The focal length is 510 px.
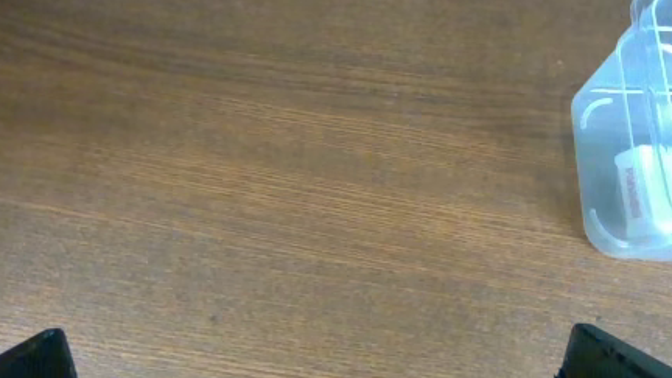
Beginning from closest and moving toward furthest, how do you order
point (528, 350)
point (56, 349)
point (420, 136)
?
point (56, 349)
point (528, 350)
point (420, 136)

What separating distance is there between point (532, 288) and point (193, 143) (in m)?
0.23

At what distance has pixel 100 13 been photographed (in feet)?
1.16

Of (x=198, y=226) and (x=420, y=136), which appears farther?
(x=420, y=136)

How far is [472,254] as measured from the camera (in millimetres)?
311

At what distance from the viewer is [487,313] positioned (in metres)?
0.30

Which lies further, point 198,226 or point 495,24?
point 495,24

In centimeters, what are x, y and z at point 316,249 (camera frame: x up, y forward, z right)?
(-3.7, 30.9, -1.2)

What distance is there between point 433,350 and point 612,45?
0.811ft

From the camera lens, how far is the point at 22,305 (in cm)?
29.3

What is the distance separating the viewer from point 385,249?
310 millimetres

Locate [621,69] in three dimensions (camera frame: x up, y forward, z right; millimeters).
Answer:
(65, 273, 154)

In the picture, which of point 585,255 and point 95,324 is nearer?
point 95,324

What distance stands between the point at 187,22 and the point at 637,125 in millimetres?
288

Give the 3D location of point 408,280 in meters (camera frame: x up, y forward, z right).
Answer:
(-0.055, 0.305, 0.043)

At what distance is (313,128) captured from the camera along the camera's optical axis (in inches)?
13.08

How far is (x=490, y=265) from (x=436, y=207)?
47 mm

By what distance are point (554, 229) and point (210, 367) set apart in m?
0.22

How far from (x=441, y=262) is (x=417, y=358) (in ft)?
0.19

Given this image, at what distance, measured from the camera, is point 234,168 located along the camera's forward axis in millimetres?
322

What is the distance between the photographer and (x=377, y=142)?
13.01 inches

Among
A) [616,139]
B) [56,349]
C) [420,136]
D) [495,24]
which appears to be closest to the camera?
[56,349]

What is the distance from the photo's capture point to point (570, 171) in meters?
0.33
